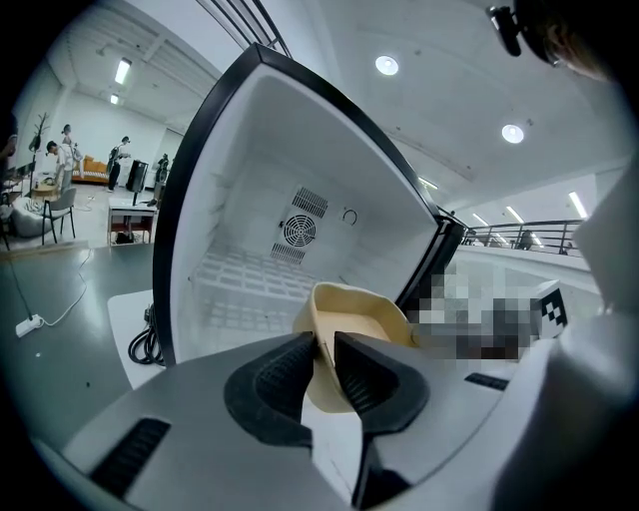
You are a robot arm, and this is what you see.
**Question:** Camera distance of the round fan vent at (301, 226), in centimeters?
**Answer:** 35.2cm.

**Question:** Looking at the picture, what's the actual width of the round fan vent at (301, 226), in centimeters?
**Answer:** 7.6cm.

